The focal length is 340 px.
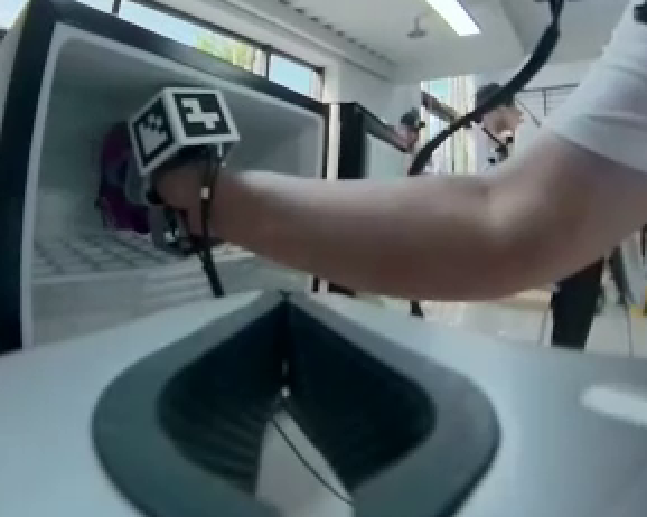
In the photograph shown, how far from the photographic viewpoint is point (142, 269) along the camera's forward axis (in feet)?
0.952

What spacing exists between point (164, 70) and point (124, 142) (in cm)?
17.1

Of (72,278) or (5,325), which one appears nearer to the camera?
(5,325)

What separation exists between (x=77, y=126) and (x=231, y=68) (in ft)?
0.682

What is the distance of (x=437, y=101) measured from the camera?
4.224 meters

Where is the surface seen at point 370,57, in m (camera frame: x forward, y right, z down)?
(3.634, 0.650, -2.407)

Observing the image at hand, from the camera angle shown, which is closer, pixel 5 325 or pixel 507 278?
pixel 5 325

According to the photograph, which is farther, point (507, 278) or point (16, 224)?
point (507, 278)

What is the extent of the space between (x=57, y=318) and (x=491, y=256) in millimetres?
469

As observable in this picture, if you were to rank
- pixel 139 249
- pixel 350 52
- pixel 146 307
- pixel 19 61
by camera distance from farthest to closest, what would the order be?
pixel 350 52
pixel 146 307
pixel 139 249
pixel 19 61

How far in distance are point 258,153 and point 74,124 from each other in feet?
0.830

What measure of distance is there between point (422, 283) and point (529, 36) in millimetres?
4016

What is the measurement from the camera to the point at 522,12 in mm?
2343

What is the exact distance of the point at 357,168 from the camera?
428mm

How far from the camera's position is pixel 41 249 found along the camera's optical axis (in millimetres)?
282

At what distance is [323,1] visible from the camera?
245.5 cm

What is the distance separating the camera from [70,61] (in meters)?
0.184

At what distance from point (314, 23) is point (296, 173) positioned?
329.2 centimetres

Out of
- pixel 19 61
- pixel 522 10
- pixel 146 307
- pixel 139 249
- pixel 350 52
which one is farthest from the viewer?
pixel 350 52

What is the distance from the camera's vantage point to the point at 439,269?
24.8 cm

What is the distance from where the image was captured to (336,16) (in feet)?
9.068

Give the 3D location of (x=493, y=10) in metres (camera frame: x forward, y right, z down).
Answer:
(2.118, 1.478, -1.863)

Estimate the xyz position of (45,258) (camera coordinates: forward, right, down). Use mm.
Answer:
(259, -249, 18)
